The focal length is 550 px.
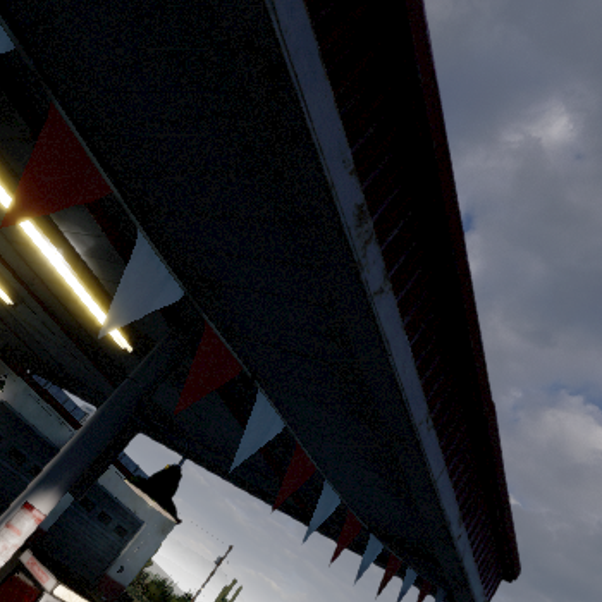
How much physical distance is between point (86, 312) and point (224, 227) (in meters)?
4.26

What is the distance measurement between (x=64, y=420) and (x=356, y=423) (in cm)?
1498

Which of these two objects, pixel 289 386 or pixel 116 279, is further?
pixel 116 279

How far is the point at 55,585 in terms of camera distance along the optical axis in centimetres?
412

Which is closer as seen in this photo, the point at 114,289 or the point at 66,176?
the point at 66,176

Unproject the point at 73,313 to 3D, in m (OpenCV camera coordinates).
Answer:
(-3.32, 0.21, 7.78)

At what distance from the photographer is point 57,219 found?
5.49 m

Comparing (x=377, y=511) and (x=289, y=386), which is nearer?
(x=289, y=386)

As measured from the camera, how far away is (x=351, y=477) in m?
5.80

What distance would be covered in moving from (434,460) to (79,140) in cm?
314

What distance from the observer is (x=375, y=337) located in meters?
3.11

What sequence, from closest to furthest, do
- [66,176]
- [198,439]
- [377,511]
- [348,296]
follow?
1. [66,176]
2. [348,296]
3. [377,511]
4. [198,439]

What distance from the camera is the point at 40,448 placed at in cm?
1656

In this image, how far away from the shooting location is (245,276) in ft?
13.5

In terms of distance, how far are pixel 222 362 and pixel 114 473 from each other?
18450 mm

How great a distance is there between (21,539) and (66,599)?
766 millimetres

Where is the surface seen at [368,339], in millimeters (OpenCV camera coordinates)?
(370, 239, 3161)

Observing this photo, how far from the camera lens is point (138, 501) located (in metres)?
19.7

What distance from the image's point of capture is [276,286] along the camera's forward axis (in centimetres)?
396

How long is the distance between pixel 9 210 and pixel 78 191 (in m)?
0.25

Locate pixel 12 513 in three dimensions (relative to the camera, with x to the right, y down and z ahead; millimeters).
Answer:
(-2310, 1694, 3964)

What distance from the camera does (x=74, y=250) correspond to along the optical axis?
583 cm

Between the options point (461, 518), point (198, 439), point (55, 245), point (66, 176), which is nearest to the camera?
point (66, 176)
